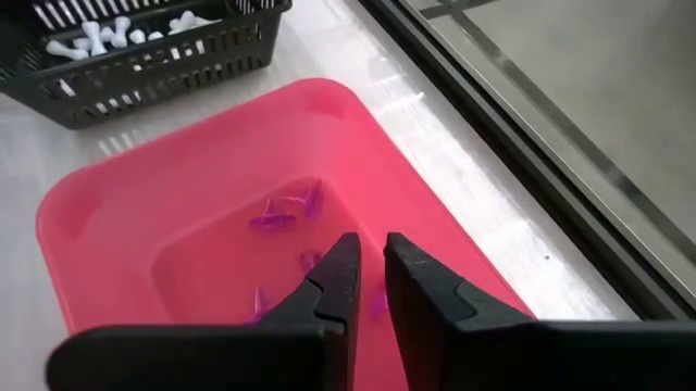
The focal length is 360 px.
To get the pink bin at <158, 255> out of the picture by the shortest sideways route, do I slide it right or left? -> left
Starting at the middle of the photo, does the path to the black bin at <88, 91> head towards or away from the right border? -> away from
